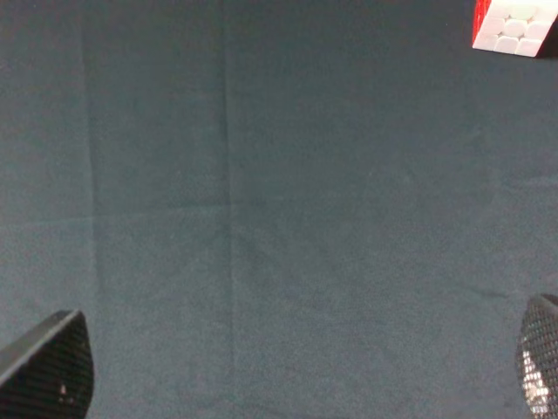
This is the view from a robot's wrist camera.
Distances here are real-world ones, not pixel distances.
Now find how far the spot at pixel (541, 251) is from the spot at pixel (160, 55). 36.2 cm.
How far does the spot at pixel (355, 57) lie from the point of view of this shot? 48.5 cm.
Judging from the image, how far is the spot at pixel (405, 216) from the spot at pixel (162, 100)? 23.3 cm.
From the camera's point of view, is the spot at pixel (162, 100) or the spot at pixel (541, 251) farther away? The spot at pixel (162, 100).
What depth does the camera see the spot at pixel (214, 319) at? 36.8 cm.
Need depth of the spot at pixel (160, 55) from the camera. 49.5 cm.
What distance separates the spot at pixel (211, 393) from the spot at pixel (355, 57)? 31.4 cm.
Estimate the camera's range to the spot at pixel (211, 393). 34.3 cm.
